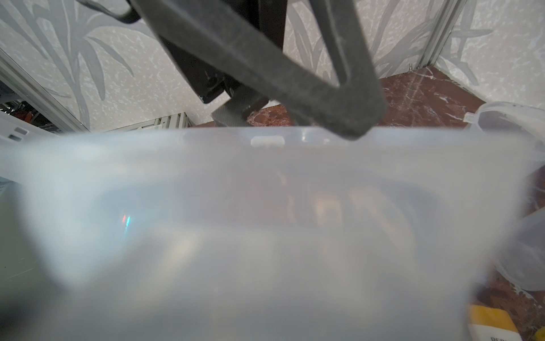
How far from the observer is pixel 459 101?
1.434ft

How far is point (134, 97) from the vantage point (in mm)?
526

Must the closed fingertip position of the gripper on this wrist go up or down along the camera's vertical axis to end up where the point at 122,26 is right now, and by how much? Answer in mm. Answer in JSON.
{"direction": "up", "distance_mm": 344}

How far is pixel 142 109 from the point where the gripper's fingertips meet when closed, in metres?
0.621

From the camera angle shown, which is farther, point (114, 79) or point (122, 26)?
point (114, 79)

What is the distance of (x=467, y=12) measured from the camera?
1.473 feet

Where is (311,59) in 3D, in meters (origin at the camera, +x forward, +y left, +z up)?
(0.524, -0.123, 0.287)

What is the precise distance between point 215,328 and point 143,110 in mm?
565

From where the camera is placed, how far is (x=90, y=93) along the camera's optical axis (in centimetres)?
50.0

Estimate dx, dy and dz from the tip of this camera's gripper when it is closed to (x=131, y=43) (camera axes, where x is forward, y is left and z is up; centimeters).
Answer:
(34.2, 30.9, 32.5)

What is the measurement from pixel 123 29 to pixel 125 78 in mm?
108

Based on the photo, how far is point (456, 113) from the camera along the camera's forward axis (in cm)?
41.7

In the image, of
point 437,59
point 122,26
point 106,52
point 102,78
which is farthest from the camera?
point 437,59

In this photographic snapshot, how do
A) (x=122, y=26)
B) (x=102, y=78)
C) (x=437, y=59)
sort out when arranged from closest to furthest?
(x=122, y=26) → (x=102, y=78) → (x=437, y=59)

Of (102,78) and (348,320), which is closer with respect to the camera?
(348,320)

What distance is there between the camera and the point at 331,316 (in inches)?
2.93

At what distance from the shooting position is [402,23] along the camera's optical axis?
1.614ft

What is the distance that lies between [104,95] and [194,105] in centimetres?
22.9

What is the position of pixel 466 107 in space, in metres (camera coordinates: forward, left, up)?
(0.422, -0.444, 0.133)

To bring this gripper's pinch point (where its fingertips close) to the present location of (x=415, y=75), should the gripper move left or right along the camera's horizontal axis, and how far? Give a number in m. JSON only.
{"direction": "right", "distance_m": 0.400}

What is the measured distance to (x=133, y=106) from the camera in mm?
542

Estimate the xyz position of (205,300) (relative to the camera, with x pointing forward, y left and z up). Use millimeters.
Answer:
(75, 24, -47)

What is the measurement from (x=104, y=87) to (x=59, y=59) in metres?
0.087

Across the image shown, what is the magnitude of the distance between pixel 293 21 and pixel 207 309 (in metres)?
0.547

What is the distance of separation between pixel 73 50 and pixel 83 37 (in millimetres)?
42

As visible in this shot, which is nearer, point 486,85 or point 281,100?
point 281,100

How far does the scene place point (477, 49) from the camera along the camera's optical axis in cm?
44.7
